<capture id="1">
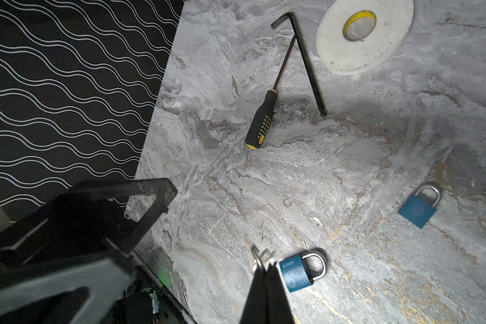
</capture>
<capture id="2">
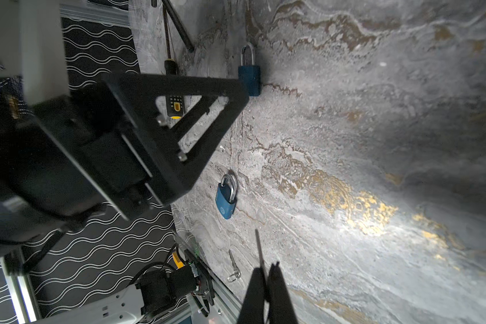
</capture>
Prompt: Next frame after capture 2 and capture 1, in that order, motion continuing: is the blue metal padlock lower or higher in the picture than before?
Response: lower

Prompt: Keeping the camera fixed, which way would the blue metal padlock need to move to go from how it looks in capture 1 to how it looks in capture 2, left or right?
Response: left

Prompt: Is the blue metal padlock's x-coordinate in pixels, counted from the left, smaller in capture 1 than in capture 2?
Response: no

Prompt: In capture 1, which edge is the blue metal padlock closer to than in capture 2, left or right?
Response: right

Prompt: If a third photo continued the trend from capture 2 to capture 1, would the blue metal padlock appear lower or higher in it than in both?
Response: lower

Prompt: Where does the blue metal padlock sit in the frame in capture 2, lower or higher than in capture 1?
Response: higher

